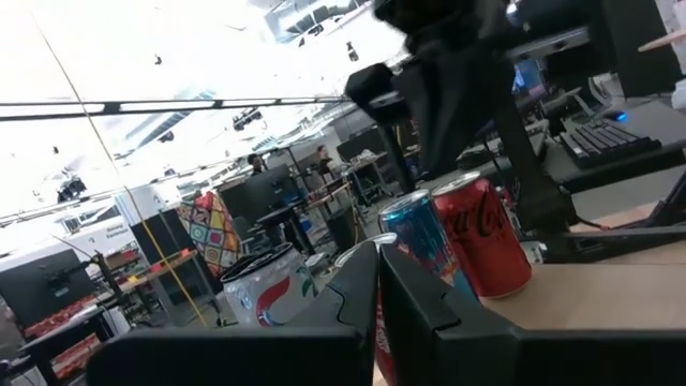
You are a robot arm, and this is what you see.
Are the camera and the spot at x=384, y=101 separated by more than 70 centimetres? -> No
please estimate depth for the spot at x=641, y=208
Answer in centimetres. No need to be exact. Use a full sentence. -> The depth of the spot at x=641, y=208 is 67 centimetres.
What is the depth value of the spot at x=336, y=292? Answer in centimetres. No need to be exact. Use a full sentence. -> The distance between the lens and the spot at x=336, y=292 is 7 centimetres.
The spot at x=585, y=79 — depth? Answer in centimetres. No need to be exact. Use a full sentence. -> Looking through the camera, the spot at x=585, y=79 is about 22 centimetres away.
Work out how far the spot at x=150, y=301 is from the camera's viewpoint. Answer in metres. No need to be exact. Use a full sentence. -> The spot at x=150, y=301 has a depth from the camera of 3.86 metres.
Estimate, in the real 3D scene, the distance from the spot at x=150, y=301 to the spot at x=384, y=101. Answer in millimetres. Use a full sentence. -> Going straight from the spot at x=150, y=301 to the spot at x=384, y=101 covers 4377 millimetres.
